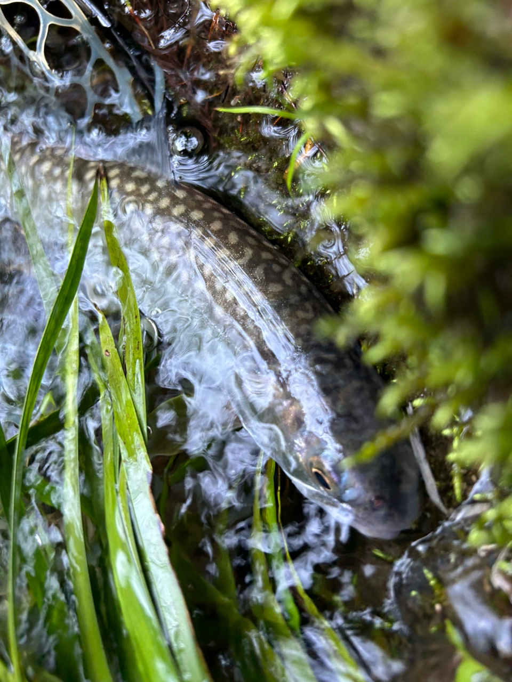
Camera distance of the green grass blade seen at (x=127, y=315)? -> about 20.1 cm
